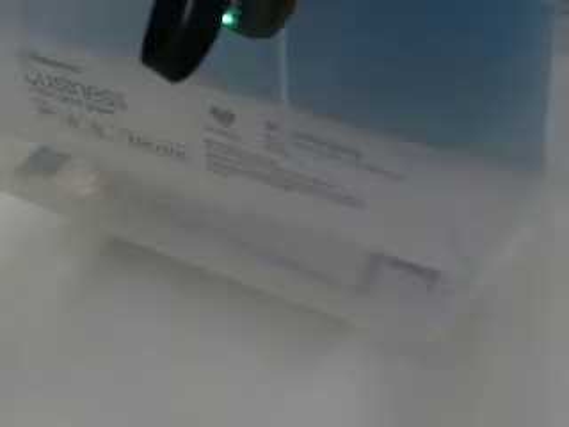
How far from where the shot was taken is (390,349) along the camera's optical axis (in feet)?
0.928

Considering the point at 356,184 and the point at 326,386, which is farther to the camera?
the point at 326,386

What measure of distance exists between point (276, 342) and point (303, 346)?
0.014 meters

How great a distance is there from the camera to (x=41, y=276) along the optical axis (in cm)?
30.9

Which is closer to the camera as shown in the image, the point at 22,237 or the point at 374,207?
the point at 374,207

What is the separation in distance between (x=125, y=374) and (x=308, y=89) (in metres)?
0.176

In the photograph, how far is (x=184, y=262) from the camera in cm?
31.3

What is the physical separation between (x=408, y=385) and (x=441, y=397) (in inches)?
0.67

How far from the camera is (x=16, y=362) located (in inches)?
10.98

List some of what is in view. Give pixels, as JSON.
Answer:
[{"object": "clear wall", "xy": [267, 221]}]

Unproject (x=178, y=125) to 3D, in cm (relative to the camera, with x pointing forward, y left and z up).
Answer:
(20.5, 4.1, 3.3)

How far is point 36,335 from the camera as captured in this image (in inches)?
11.32

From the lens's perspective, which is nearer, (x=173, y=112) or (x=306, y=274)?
(x=173, y=112)

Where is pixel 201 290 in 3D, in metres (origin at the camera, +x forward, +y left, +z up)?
(0.301, 0.048, -0.043)

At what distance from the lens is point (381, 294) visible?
0.303 meters

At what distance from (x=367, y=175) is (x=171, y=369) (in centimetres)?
15.1

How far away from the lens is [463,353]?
0.284 metres

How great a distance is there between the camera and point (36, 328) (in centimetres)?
29.0
